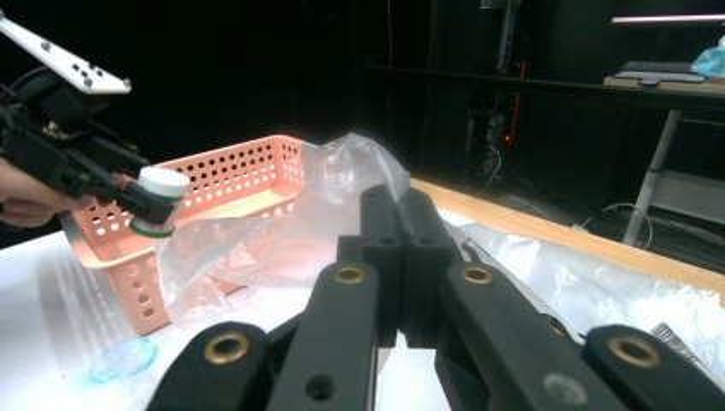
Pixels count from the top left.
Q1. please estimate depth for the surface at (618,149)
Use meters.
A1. 1.50 m, roughly.

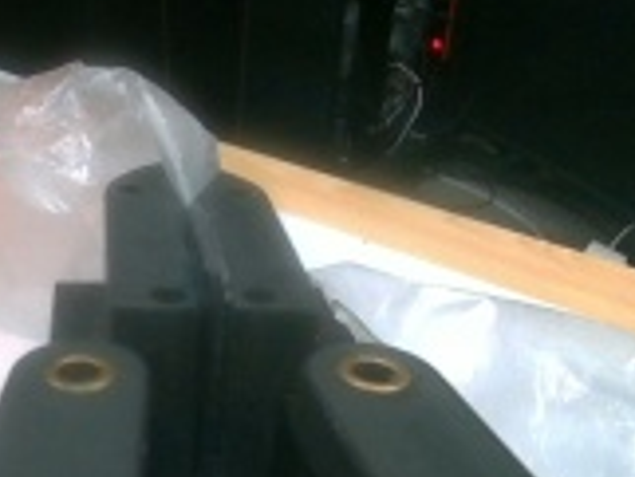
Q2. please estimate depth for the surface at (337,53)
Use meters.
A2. 1.73 m, roughly.

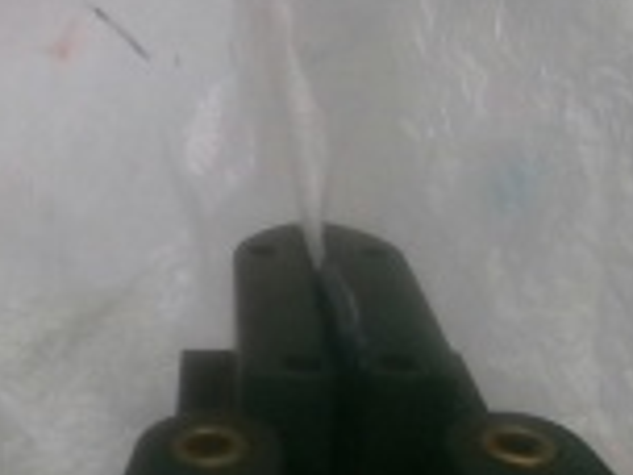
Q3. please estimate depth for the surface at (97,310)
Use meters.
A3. 0.15 m, roughly.

